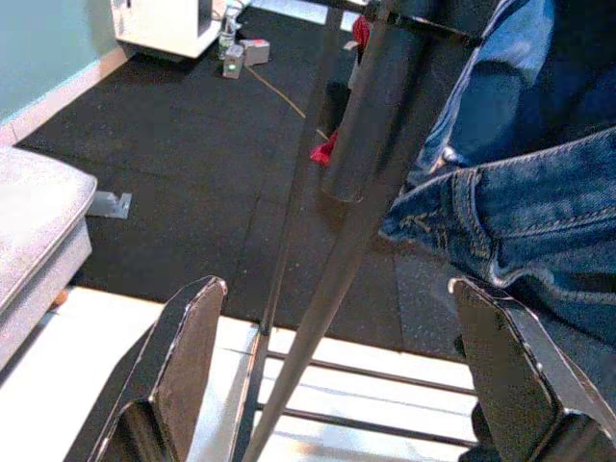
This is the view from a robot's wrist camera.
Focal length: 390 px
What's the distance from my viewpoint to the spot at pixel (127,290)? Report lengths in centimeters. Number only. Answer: 92.0
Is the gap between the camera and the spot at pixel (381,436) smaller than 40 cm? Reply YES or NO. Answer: NO
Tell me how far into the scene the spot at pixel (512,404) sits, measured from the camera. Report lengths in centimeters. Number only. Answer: 7.9
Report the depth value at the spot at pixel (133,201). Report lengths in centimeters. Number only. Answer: 112.3
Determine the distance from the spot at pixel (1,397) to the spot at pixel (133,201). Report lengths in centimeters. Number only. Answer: 56.8
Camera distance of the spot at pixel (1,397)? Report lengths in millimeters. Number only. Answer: 713
